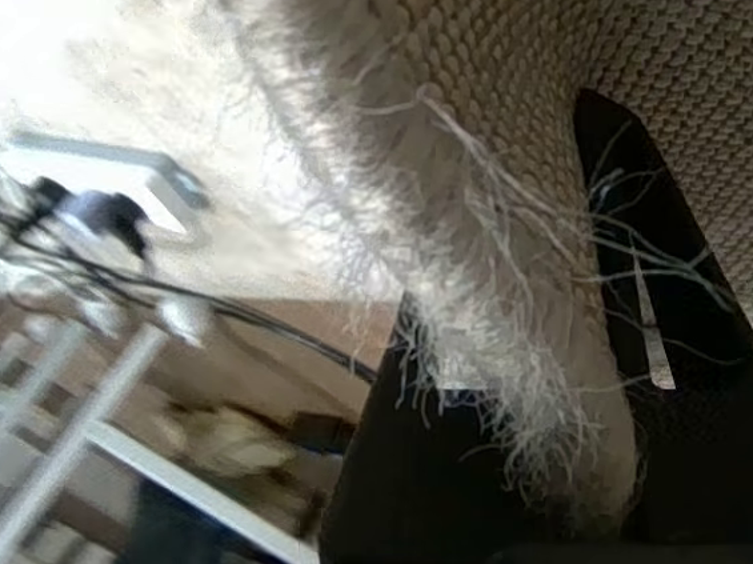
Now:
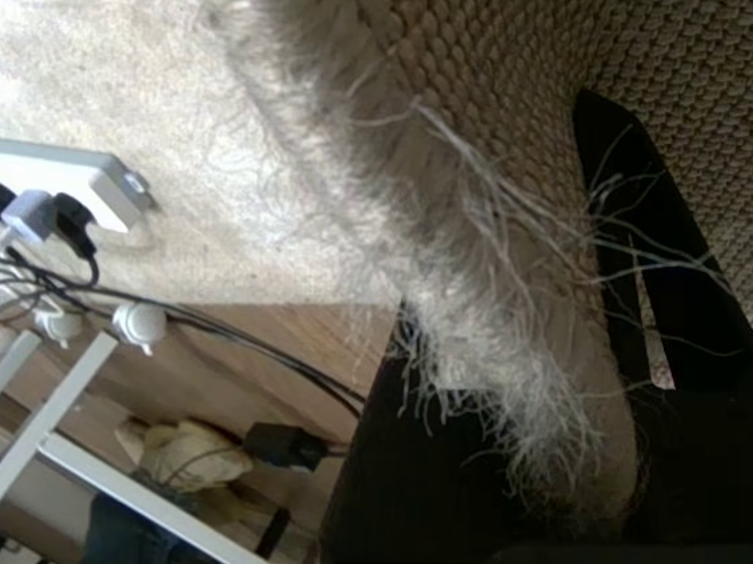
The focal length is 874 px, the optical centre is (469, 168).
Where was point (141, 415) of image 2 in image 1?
[182, 402]
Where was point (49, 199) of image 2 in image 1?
[106, 199]
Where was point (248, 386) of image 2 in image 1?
[292, 376]
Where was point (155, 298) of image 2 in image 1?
[201, 291]
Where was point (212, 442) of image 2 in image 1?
[253, 429]
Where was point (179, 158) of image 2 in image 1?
[231, 158]
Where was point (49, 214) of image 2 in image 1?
[106, 213]
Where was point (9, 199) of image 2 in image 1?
[63, 196]
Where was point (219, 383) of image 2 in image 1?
[261, 372]
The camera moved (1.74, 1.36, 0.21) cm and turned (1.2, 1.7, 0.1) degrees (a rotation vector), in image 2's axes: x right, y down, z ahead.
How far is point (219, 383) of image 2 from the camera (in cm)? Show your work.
Same point in image 1: (261, 372)
Lens distortion: small
Without the rotation = (261, 372) rotated by (-1.2, -1.7, -0.1) degrees = (233, 393)
Disparity in x = 233 - 219 = 14 px
Pixels from centre = 233 - 469 = -236 px
Depth = (focal length * move right - pixels from centre * move ahead) / disparity = (874 * 1.74 - (-236) * 0.21) / 14 = (1520.76 - (-49.56)) / 14 = 1570.32 / 14 = 112.2 cm
